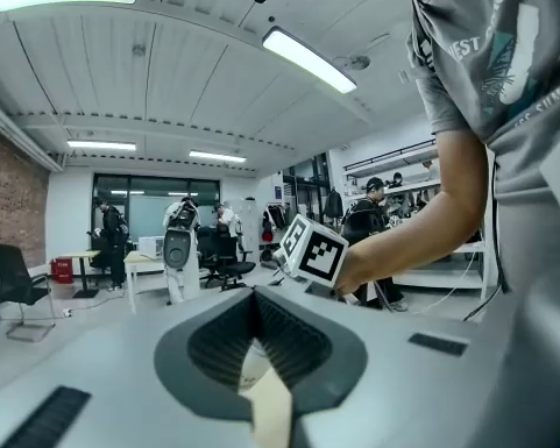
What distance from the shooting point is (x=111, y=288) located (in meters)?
2.436

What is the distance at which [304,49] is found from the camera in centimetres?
110.4

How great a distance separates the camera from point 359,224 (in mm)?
1283

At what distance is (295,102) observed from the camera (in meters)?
2.428

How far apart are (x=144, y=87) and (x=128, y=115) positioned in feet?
2.638

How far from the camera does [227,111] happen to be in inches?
94.26

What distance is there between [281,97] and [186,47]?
1.502m

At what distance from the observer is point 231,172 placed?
5.225 metres

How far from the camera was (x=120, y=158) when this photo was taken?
10.380 ft

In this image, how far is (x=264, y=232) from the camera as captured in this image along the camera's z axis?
5875mm

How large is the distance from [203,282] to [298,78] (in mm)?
3960

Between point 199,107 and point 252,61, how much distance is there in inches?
46.04

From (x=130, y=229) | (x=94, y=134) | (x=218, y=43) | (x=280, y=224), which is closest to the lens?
(x=218, y=43)

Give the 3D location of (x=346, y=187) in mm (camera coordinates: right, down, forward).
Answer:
(1175, -611, 3004)

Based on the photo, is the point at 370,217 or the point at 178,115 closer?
the point at 370,217

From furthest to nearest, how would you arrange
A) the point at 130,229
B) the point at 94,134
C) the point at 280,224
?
the point at 280,224
the point at 130,229
the point at 94,134

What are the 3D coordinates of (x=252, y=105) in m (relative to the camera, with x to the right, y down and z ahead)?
(-0.400, -1.866, 2.358)

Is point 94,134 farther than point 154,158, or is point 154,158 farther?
point 154,158

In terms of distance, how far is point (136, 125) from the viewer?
6.661 ft

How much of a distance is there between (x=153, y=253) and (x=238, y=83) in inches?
102.51

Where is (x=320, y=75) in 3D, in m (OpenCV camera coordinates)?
(0.480, -1.525, 1.450)

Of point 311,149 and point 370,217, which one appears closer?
point 370,217

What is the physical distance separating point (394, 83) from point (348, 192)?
191.4 centimetres
